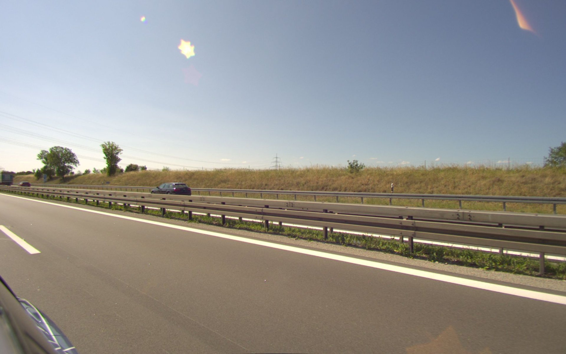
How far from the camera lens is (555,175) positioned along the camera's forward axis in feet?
59.9

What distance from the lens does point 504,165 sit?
22.5 metres

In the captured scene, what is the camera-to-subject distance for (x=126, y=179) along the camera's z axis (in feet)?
190

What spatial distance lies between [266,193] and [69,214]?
1573 cm

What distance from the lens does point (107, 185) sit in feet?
174

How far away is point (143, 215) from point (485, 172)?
22341 millimetres

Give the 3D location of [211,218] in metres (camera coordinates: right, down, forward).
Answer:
(-2.73, 1.67, 11.88)

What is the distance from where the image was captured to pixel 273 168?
35541 millimetres

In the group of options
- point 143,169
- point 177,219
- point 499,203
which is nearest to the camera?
point 177,219

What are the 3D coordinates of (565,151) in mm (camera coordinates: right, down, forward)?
(19438, -1636, 19912)

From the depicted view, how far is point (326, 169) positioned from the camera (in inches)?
1299

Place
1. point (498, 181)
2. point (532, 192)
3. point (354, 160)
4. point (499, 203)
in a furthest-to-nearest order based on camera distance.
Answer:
point (354, 160), point (498, 181), point (532, 192), point (499, 203)

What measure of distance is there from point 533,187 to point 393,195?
7996 mm

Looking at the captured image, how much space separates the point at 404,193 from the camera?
18762 millimetres

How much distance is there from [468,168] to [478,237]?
22.7 meters

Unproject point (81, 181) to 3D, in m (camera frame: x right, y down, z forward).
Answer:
(-48.60, 1.42, 72.53)

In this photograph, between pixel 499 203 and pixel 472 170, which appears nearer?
pixel 499 203

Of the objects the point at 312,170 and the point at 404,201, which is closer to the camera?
the point at 404,201

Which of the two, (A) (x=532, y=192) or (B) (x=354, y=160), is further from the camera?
(B) (x=354, y=160)

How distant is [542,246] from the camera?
4.37 meters

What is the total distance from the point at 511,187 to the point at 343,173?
1266 centimetres

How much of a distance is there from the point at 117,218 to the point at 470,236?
1207 centimetres

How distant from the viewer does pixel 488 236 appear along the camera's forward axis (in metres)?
4.82
